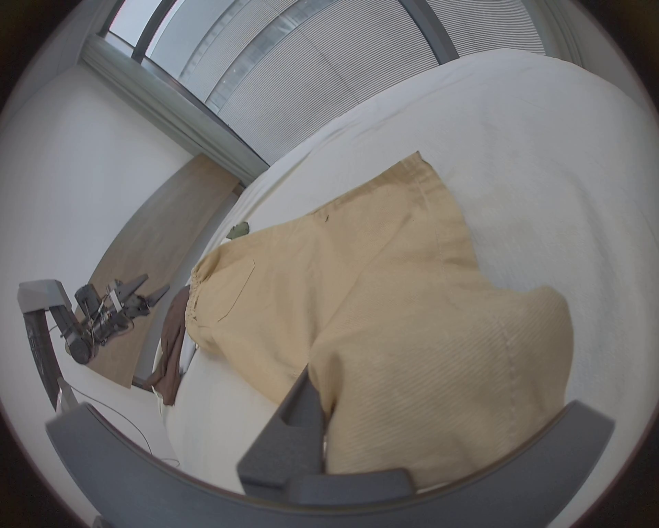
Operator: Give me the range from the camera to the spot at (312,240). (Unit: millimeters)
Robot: From where the picture was taken, the spot at (312,240) is about 202 mm away.
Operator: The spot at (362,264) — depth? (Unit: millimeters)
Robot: The camera sees the spot at (362,264) at a depth of 146 mm.
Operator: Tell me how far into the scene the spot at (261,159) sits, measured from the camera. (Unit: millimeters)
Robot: The camera sees the spot at (261,159) at a depth of 1127 mm.
